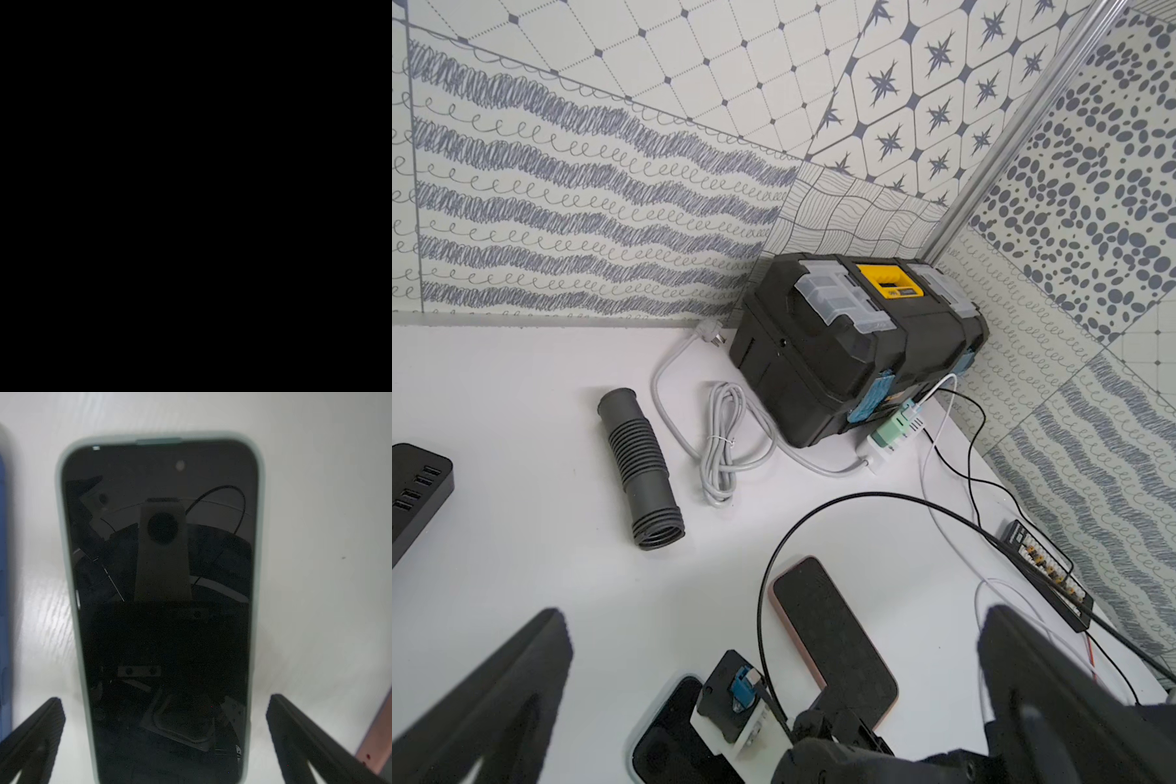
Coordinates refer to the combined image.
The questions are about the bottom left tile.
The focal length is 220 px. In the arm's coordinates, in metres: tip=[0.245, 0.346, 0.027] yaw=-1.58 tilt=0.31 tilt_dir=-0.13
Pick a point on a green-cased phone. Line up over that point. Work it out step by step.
Green-cased phone: pixel (158, 595)
Where the gripper would land: (164, 703)
Gap right in the image: about -0.003 m
Gap up in the image: about 0.047 m
Image right, in the arm's axes = (cos(yaw), sin(yaw)) = (cos(-1.58), sin(-1.58)) = (-0.009, -1.000)
Image up, in the arm's axes = (-sin(yaw), cos(yaw)) = (1.000, -0.009)
Move = gap right * image right + gap up * image up = -0.003 * (-0.009, -1.000) + 0.047 * (1.000, -0.009) = (0.047, 0.003) m
New position = tip + move = (0.245, 0.346) + (0.047, 0.003) = (0.292, 0.349) m
Length of the move = sqrt(0.047^2 + 0.003^2) = 0.047 m
Already lined up (within 0.02 m)? 0.047 >= 0.02, so no
